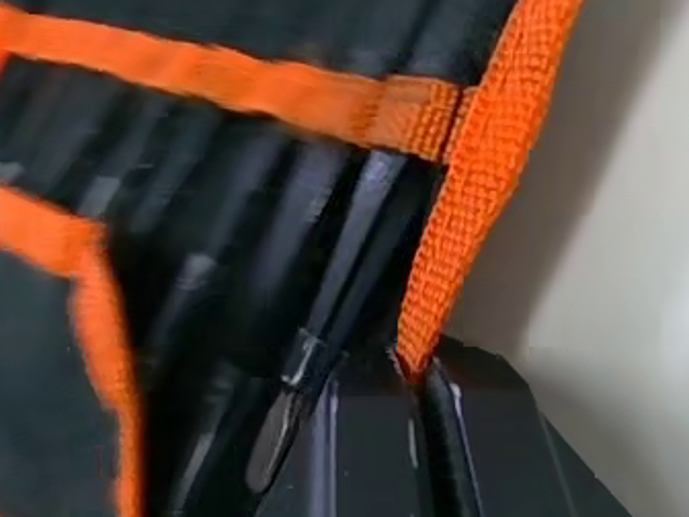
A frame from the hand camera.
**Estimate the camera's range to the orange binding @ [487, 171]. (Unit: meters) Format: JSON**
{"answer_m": 0.089}

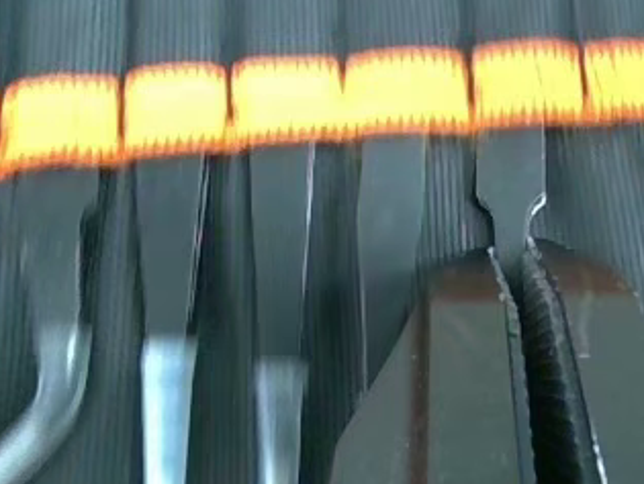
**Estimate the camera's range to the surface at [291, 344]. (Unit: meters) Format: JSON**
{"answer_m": 0.098}

